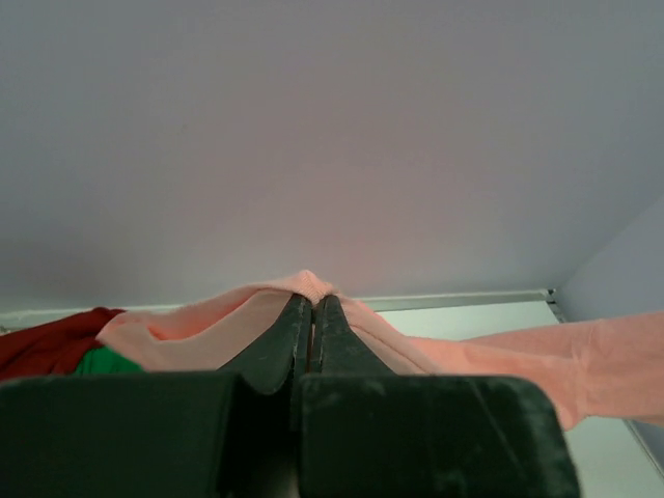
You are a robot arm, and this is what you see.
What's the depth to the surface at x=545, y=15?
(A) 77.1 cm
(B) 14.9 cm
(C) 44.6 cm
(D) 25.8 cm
(C) 44.6 cm
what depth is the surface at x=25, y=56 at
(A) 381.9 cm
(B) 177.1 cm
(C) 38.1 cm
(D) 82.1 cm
(C) 38.1 cm
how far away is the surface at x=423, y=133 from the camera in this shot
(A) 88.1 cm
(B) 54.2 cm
(B) 54.2 cm
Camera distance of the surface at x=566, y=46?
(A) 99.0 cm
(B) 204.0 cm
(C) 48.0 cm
(C) 48.0 cm
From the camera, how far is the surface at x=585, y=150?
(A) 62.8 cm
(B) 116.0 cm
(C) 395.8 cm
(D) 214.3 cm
(A) 62.8 cm
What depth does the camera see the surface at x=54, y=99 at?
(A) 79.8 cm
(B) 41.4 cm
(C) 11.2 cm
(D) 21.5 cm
(B) 41.4 cm
